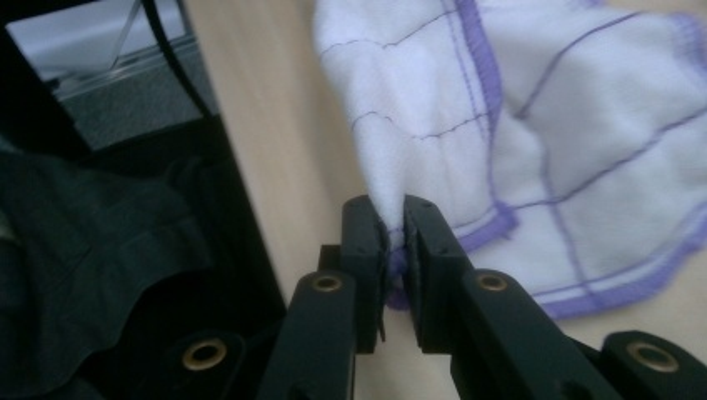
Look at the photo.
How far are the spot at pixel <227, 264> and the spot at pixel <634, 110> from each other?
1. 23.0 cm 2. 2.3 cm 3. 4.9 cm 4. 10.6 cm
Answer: 1. 23.0 cm
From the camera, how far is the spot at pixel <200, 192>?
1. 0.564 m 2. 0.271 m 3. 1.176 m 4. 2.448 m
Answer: 2. 0.271 m
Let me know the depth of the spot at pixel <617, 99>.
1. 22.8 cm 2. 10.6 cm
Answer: 2. 10.6 cm
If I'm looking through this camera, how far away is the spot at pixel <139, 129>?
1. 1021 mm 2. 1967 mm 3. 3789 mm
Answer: 1. 1021 mm
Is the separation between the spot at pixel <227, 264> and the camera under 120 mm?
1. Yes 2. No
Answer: 2. No
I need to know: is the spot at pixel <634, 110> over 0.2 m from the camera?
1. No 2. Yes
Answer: 1. No
